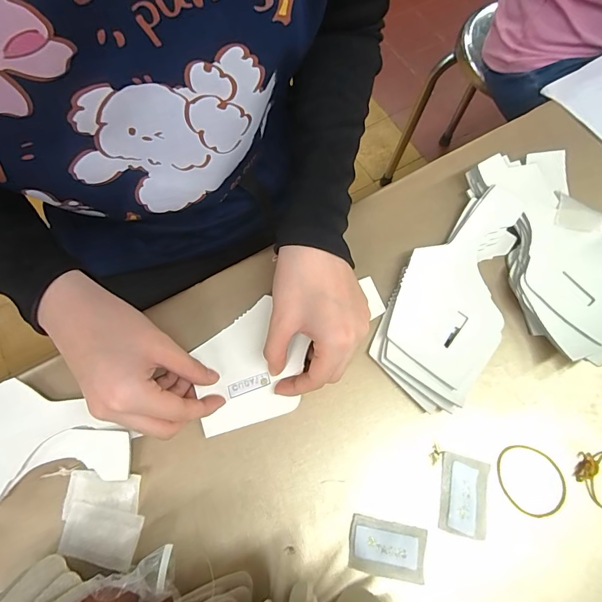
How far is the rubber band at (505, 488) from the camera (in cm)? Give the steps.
Edges: (531, 446), (531, 518)
Real span ≈ 5.4 cm
Span in pixels = 518 − 446 = 72 px
Focal length ≈ 380 px
Depth = focal length × real span / span in pixels = 380 × 5.4 / 72 = 28.5 cm
